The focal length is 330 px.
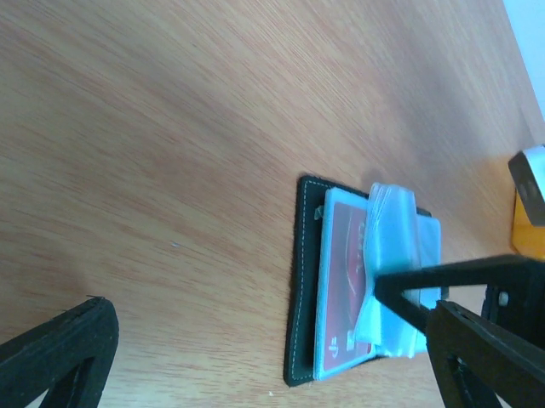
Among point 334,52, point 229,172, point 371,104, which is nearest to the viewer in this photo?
point 229,172

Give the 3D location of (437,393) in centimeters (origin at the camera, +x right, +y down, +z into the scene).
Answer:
(14.1, 16.1, 27.7)

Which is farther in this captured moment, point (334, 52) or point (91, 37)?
point (334, 52)

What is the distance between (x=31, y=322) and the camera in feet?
0.312

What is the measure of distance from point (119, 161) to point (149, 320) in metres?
0.057

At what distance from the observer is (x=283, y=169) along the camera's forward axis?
0.165 metres

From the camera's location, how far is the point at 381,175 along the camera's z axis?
23.0 centimetres

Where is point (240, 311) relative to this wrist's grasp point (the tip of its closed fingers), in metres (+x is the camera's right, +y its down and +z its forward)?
(-0.013, 0.014, 0.049)

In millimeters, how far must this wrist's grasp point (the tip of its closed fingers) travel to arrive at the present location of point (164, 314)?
48

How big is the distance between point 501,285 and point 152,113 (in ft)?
0.574

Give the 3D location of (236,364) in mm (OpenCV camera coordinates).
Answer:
(-14, 70, 142)

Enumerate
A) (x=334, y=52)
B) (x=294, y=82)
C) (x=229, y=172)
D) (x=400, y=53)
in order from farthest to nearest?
(x=400, y=53) → (x=334, y=52) → (x=294, y=82) → (x=229, y=172)

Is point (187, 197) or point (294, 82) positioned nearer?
point (187, 197)

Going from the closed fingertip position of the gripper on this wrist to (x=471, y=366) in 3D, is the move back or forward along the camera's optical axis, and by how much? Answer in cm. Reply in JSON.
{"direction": "back", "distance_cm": 2.2}

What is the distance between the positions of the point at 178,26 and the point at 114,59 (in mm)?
31

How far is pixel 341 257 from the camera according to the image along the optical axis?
17.8cm

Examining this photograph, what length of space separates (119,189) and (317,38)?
0.140 metres

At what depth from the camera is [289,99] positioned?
0.171 metres

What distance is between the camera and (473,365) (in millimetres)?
73

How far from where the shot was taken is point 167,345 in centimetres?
12.2

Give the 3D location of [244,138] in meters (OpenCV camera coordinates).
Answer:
(-0.011, -0.028, 0.150)

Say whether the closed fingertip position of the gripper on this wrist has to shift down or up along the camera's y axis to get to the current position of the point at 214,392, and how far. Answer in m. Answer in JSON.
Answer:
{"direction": "down", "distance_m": 0.044}

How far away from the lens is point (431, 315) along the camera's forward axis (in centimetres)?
9.2

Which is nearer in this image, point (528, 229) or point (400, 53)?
point (400, 53)

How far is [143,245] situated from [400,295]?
14.3 cm

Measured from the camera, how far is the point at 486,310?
17.4cm

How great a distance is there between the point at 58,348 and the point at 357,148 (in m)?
0.184
